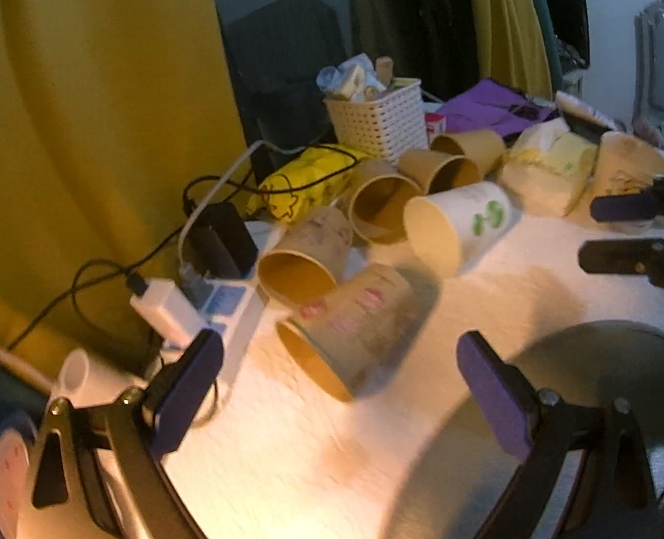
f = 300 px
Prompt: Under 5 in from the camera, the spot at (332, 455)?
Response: no

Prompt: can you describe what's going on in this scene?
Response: several paper cups are lying on their sides on a light-coloured table, with a woven basket full of odds and ends behind them. on the left there's a power strip with plugs and cables next to a yellow curtain. dark gripper fingers reach in from the edges of the photo.

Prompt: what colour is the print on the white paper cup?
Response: green

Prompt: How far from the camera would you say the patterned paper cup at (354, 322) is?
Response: 6.8 in

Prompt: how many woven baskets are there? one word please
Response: one

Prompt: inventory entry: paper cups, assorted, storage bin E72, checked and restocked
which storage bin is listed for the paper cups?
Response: bin E72

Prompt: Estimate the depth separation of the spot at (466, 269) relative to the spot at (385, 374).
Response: 1.7 in

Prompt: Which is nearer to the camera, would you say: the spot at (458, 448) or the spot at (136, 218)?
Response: the spot at (458, 448)

